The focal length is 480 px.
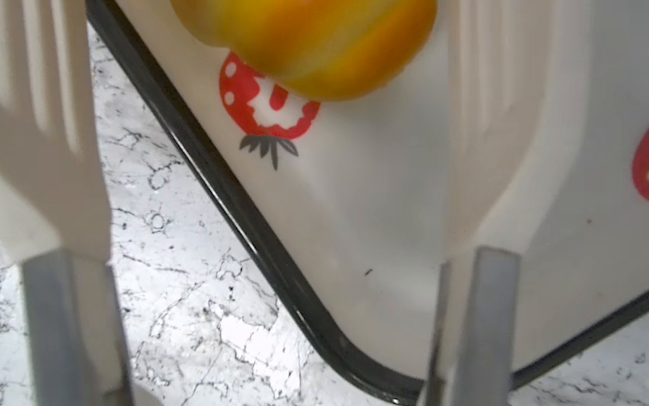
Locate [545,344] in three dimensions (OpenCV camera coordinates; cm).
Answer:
(6.3, 3.8, 14.1)

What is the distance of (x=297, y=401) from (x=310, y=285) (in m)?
0.046

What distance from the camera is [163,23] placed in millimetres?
134

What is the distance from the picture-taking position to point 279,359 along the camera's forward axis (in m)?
0.158

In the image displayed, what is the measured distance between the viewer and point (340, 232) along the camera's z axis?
14.6cm

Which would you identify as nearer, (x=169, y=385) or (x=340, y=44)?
(x=340, y=44)

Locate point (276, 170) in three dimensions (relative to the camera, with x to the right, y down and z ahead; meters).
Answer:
(-0.015, -0.009, 0.142)

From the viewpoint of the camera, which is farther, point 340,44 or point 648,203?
point 648,203

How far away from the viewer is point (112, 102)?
0.144m

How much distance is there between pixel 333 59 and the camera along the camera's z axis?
0.368ft

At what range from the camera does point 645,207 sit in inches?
5.63

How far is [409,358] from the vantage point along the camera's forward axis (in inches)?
5.76

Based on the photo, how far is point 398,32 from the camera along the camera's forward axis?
4.52 inches

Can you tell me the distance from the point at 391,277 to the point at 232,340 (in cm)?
5.6

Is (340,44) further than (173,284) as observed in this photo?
No

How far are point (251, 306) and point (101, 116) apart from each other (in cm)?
7.4

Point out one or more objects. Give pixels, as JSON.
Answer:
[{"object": "tray", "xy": [588, 175]}]

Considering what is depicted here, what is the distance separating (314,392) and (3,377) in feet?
0.364
